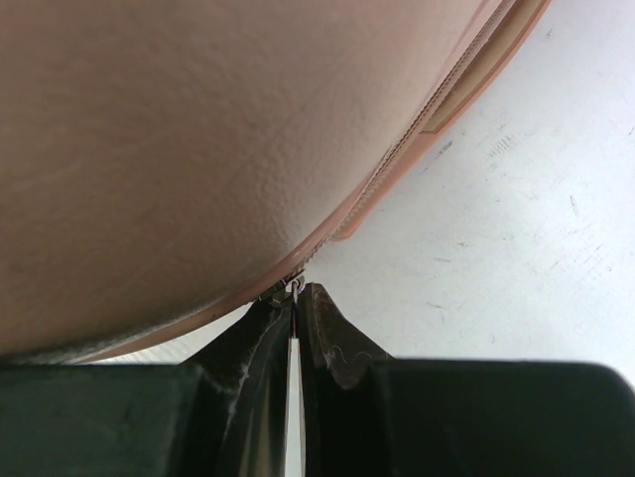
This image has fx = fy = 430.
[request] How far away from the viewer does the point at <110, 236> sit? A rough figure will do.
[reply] 8 cm
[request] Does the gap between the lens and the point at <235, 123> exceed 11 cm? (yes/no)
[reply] No
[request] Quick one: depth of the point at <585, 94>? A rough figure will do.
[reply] 27 cm
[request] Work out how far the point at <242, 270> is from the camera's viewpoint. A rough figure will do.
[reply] 11 cm
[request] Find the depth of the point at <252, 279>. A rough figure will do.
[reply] 12 cm
